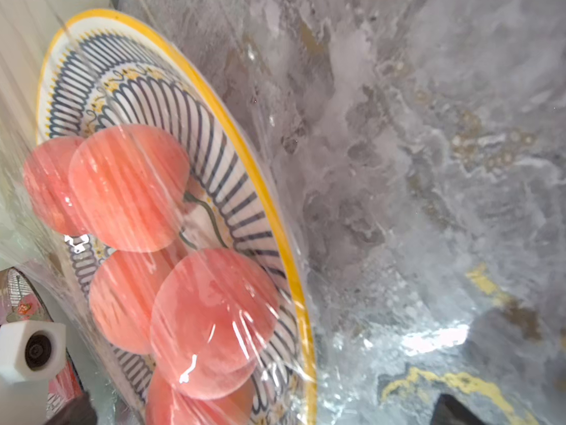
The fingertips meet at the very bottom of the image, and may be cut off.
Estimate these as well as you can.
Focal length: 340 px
Q: Is the long pale dispenser box at (22, 53) on the left or right of the gripper as seen in the photo?
A: left
Q: What is the projected distance from the fingertips to the long pale dispenser box at (22, 53) along the approach direction (millimeters)?
A: around 112 millimeters
Q: For the long pale dispenser box at (22, 53), give the up-or-down offset from the gripper's boresight in the wrist image. Measure in millimeters.
A: 81 millimeters up
